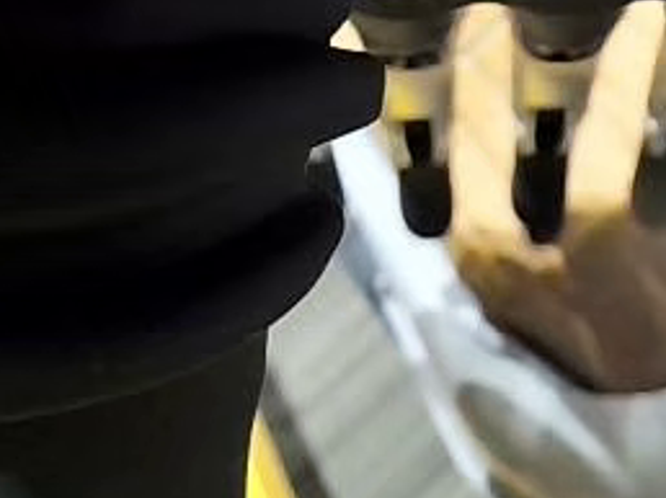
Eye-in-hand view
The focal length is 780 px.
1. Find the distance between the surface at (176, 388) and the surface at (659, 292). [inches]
5.1 inches
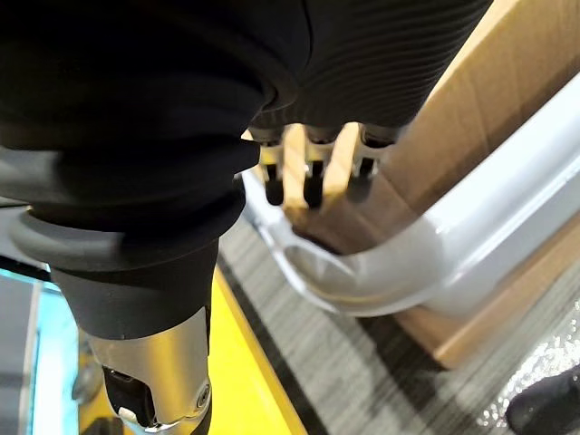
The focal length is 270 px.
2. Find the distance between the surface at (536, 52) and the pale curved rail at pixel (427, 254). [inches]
5.7 inches
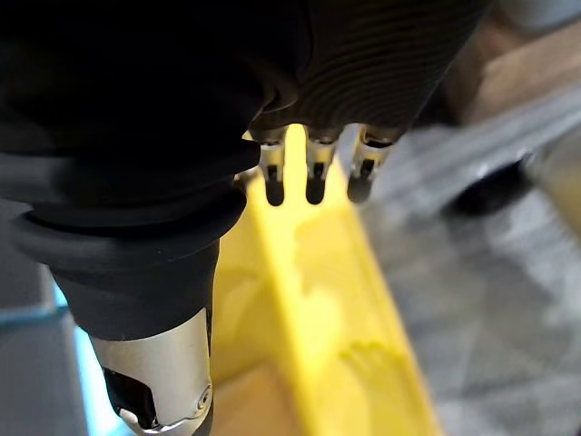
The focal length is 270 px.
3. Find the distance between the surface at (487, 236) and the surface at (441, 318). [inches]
6.7 inches
